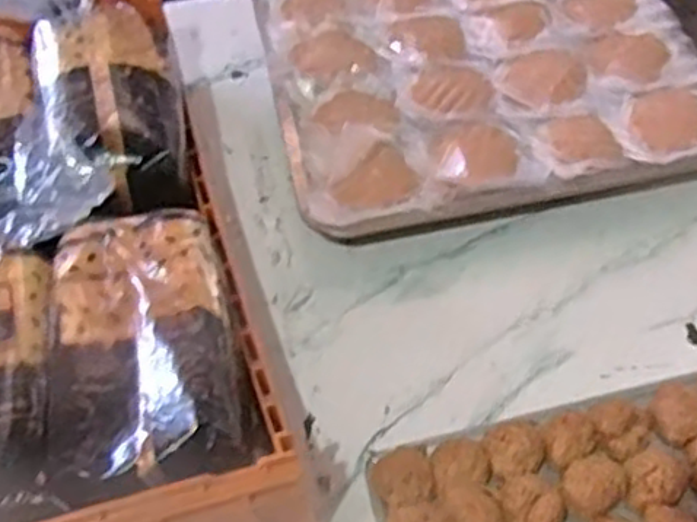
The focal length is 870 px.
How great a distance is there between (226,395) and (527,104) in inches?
17.49

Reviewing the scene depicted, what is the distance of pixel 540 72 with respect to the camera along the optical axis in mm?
869

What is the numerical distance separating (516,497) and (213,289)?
0.26 meters

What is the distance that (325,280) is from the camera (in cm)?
78.0

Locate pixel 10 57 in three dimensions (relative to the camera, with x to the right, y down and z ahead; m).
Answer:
(-0.298, -0.179, 0.821)

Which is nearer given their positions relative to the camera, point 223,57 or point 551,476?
point 551,476

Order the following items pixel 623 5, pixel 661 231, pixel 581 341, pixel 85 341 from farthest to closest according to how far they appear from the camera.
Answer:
1. pixel 623 5
2. pixel 661 231
3. pixel 581 341
4. pixel 85 341

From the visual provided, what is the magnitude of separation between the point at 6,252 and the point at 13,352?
0.09m

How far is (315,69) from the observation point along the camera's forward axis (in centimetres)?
89.4

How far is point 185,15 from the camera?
1059 mm

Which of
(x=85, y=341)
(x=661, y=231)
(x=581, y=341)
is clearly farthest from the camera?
(x=661, y=231)

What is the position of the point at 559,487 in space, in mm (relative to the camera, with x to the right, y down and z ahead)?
(154, 165, 613)

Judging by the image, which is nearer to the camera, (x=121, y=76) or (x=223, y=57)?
(x=121, y=76)

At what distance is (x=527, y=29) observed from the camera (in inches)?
36.04

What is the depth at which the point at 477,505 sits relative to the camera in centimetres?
59.9

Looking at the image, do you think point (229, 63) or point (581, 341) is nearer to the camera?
point (581, 341)

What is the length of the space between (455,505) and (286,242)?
31.0 centimetres

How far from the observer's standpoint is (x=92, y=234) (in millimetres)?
672

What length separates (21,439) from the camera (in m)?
0.56

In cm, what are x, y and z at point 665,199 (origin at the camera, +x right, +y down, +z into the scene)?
(30.3, -6.0, 80.9)

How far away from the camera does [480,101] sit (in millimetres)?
852

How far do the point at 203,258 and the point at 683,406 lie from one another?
37.8 centimetres

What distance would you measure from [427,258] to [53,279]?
31.4 centimetres
